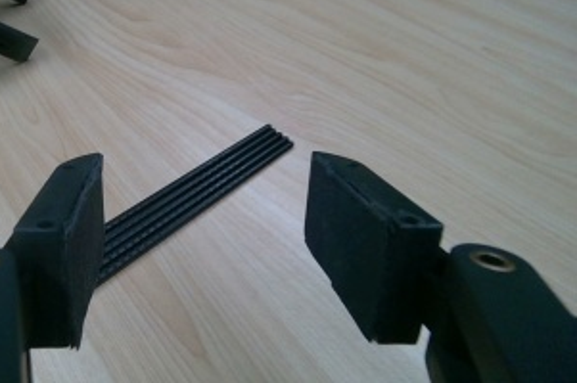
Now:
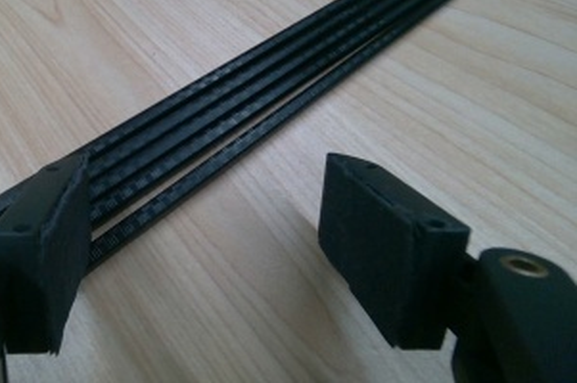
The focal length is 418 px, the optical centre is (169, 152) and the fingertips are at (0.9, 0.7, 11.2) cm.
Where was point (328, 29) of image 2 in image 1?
[218, 168]
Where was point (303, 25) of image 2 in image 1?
[206, 165]
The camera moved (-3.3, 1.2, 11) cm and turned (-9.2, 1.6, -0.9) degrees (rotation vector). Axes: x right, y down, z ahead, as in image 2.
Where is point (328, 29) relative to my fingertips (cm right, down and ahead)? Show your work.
Match in image 1: (218, 168)
Lens distortion: small
Corrected for the turn = (218, 168) rotated by (9.2, -1.6, 0.9) degrees = (207, 101)
Disparity in x = 207 - 328 = -121 px
Pixels from centre = 207 - 169 = 38 px
Depth = (focal length · move right - pixels from centre · move ahead) / disparity = (418 · (-3.3) - 38 · 11) / (-121) = (-1379.4 - 418) / (-121) = -1797.4 / (-121) = 14.9 cm
Right of the camera = (x - centre x) · depth / focal length = (328 - 169) · 14.9 / 418 = 5.7 cm
Down from the camera = (y - centre y) · depth / focal length = (29 - 152) · 14.9 / 418 = -4.4 cm
Offset = (right, down, depth) - fingertips = (5.7, -4.4, 14.9) - (0.9, 0.7, 11.2) = (4.8, -5.1, 3.7) cm
Would closing now pinch that exact spot? no
